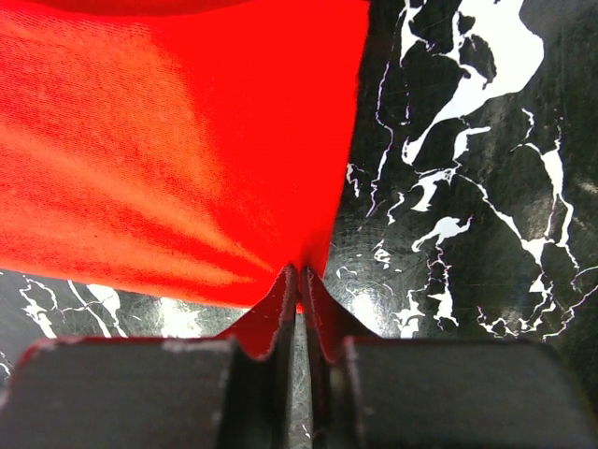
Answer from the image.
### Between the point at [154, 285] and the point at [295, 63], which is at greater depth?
the point at [154, 285]

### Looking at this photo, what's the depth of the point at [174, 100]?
4.7 in

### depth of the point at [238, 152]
5.0 in

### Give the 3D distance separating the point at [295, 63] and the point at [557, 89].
3.1 in

